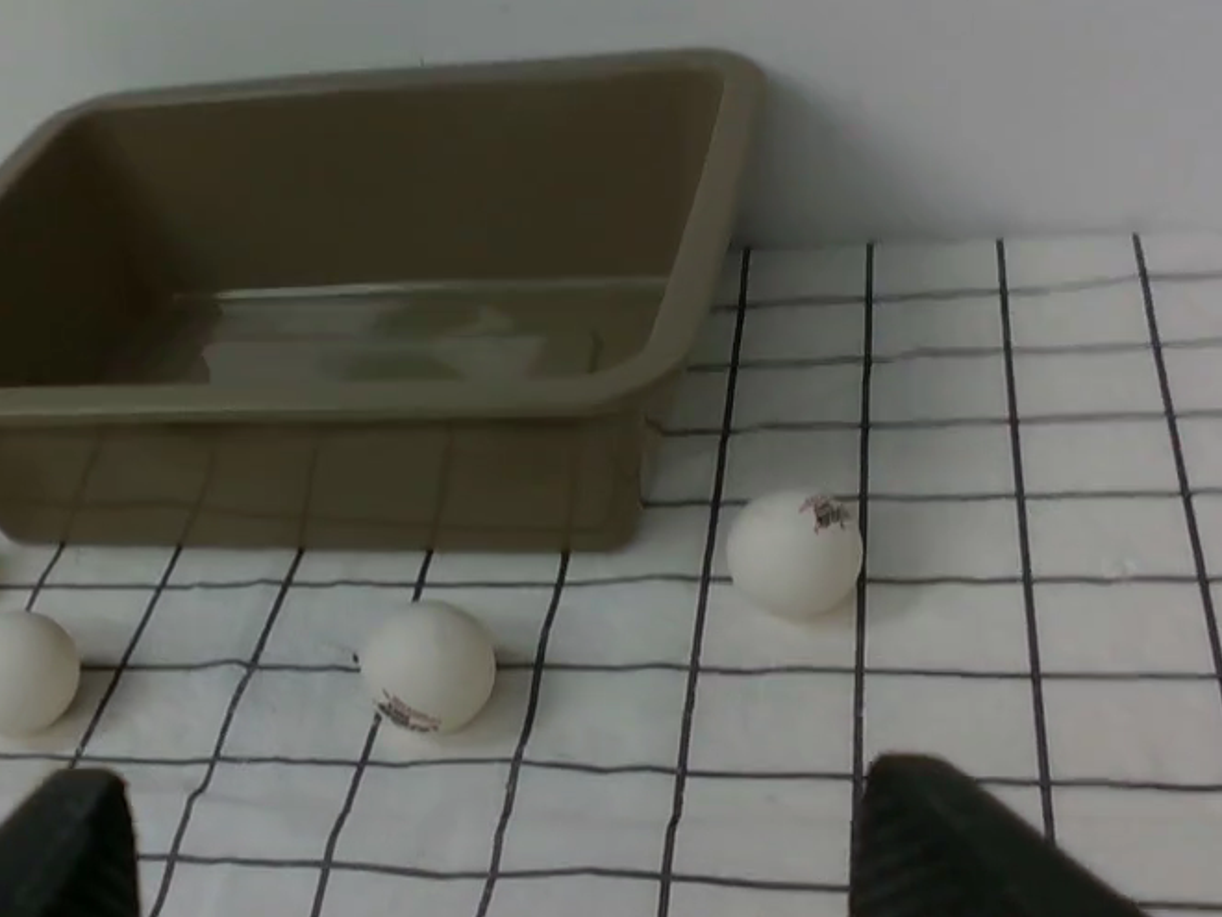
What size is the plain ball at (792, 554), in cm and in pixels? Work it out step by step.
Actual span ≈ 3.9 cm
Edge pixels: (726, 554), (863, 554)
Apparent span = 863 - 726 = 137 px
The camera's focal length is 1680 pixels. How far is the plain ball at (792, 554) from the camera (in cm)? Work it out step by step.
Distance = focal length * actual span / apparent span = 1680 * 3.9 / 137 = 47.8 cm
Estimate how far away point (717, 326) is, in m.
0.62
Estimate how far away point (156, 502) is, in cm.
56.6
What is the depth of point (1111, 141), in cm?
61.0
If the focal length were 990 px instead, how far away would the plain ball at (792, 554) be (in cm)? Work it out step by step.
Distance = focal length * actual span / apparent span = 990 * 3.9 / 137 = 28.2 cm
